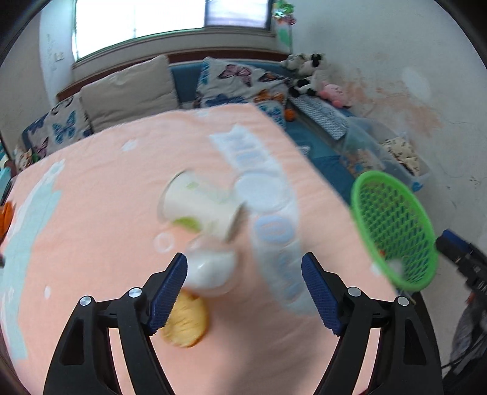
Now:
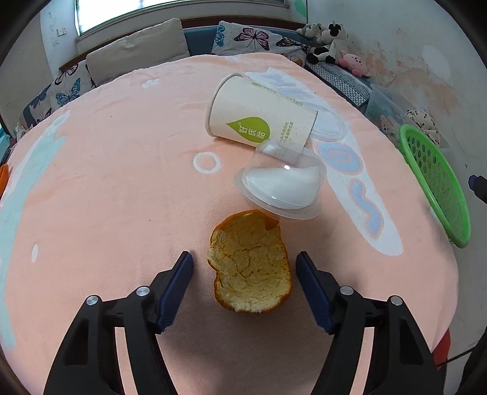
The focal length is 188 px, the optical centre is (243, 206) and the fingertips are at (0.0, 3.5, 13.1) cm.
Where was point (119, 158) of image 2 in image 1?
[104, 229]
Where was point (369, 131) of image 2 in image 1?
[317, 193]
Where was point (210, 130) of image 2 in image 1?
[165, 218]
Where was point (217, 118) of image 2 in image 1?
[167, 211]
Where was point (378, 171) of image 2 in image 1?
[312, 238]
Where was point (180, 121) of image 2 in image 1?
[148, 198]
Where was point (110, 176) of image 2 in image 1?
[98, 243]
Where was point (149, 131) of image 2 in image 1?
[126, 206]
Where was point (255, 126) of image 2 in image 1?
[193, 221]
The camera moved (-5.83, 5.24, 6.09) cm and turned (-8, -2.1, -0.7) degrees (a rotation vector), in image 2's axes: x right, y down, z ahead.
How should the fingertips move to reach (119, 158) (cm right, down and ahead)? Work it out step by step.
In image 1: (104, 229)
Lens distortion: too large to triangulate
Depth ≈ 16.5 cm
Right of the camera ≈ -13.3 cm
Down from the camera ≈ -5.1 cm
From the fingertips = (right, down, depth) − fingertips = (-13.3, -5.1, 16.5) − (0.0, 3.5, 13.1) = (-13.3, -8.6, 3.4) cm
If I closed now, would that point be between the fingertips? no
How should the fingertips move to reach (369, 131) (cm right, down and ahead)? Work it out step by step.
In image 1: (317, 193)
Lens distortion: too large to triangulate
Depth ≈ 21.8 cm
Right of the camera ≈ 19.0 cm
Down from the camera ≈ -11.3 cm
From the fingertips = (right, down, depth) − fingertips = (19.0, -11.3, 21.8) − (0.0, 3.5, 13.1) = (19.0, -14.8, 8.7) cm
If I closed now, would that point be between the fingertips? no
